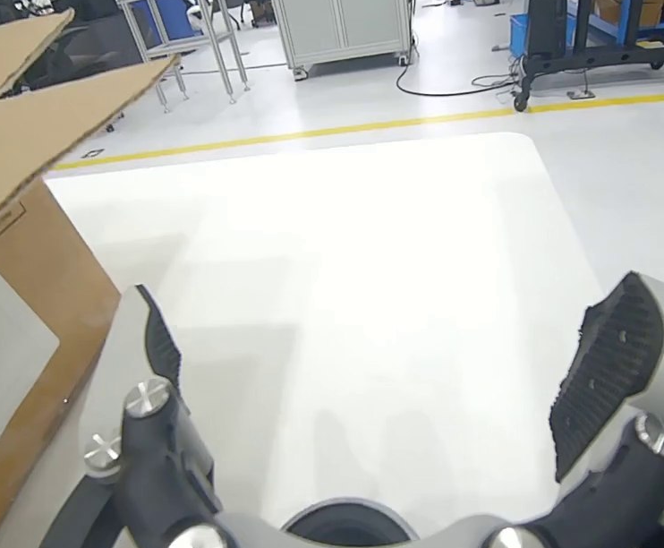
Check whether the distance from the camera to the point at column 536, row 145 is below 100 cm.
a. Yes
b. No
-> b.
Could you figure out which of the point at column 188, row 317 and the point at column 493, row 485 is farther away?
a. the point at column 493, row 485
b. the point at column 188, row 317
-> b.
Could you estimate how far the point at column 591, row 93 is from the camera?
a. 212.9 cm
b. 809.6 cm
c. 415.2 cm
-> a.
